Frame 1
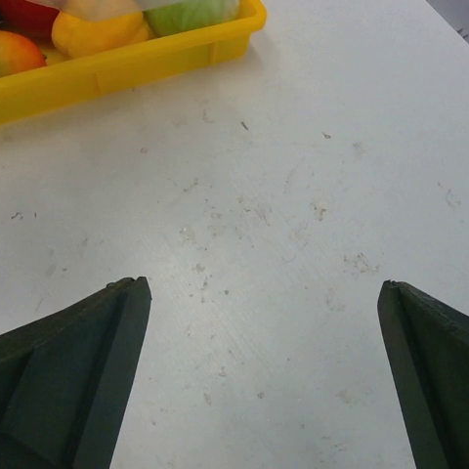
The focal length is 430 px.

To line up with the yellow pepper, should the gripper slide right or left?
Left.
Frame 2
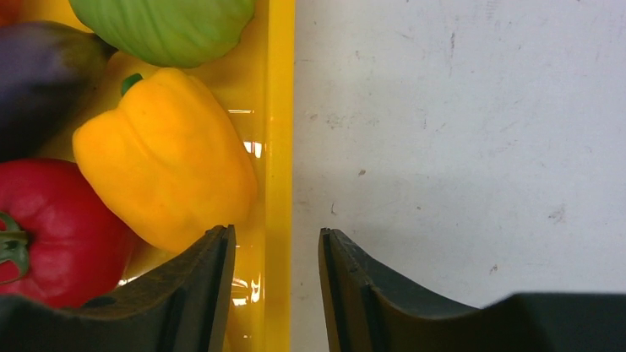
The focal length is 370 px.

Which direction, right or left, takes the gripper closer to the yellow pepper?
Left.
